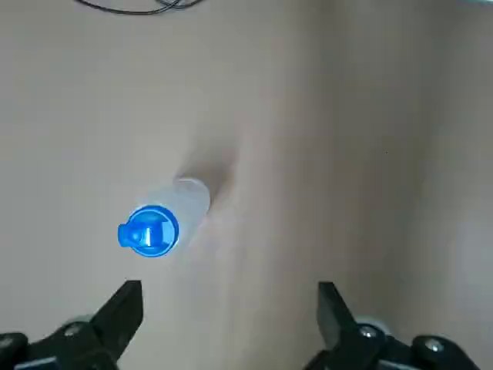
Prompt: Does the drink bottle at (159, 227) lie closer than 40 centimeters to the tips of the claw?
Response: Yes

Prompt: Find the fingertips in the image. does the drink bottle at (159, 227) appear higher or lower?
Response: Higher

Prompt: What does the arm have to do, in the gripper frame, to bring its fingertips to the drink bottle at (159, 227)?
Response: 10.1 centimeters left, 2.1 centimeters down and 19.7 centimeters forward

